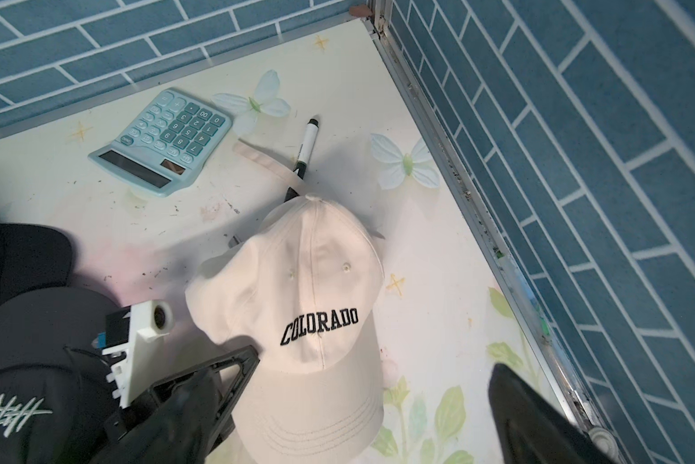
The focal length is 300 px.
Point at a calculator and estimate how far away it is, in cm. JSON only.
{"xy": [159, 153], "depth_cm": 41.3}
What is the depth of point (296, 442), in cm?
31.4
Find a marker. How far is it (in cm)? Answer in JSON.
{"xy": [312, 125], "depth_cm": 44.6}
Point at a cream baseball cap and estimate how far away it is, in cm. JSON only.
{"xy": [288, 290], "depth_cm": 28.7}
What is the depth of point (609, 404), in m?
0.349
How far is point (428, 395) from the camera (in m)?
0.347
